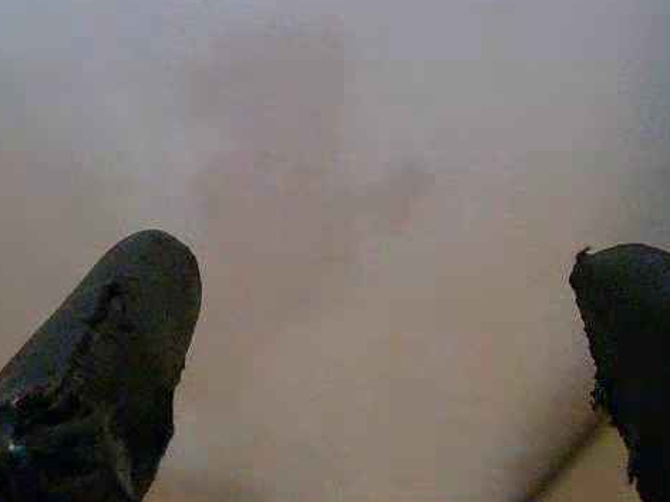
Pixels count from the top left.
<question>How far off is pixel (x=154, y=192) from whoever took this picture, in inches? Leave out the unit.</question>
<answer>11.5</answer>
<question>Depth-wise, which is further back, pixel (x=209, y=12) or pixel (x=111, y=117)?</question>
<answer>pixel (x=111, y=117)</answer>
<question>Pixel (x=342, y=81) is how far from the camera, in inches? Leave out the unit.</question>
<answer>9.5</answer>
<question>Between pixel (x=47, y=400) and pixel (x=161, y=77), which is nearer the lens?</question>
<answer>pixel (x=47, y=400)</answer>
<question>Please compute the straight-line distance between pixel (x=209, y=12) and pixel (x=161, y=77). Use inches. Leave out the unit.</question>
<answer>1.6</answer>
